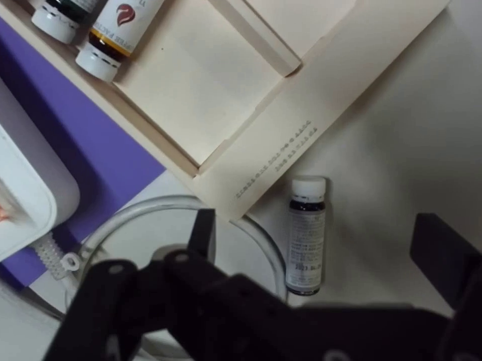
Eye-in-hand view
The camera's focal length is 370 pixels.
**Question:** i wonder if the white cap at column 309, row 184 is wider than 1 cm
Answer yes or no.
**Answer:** Yes.

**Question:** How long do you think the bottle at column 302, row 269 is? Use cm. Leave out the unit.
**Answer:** 8.1

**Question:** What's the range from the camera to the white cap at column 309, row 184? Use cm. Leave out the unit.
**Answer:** 23.7

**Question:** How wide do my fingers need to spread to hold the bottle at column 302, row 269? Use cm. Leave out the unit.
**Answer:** 2.2

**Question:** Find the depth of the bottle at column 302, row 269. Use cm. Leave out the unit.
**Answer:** 24.4

